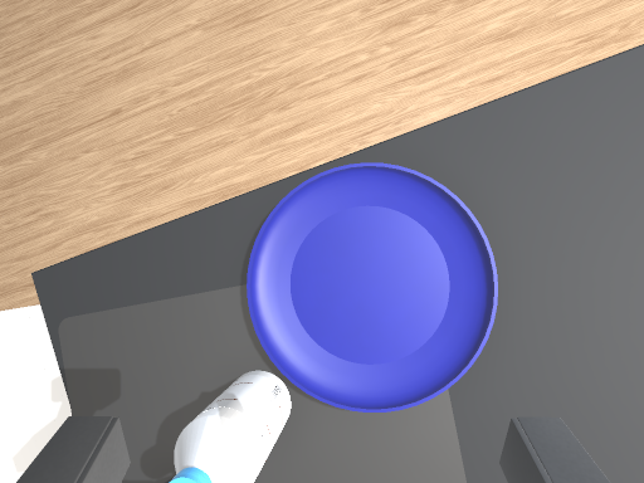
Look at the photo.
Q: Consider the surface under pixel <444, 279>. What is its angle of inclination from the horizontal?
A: 2 deg
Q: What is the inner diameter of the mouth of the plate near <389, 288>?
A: 23.7 cm
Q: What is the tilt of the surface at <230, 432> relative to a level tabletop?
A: 58 deg
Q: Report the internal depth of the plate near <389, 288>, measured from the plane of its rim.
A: 2.3 cm
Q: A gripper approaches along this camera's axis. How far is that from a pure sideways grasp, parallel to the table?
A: 82 deg
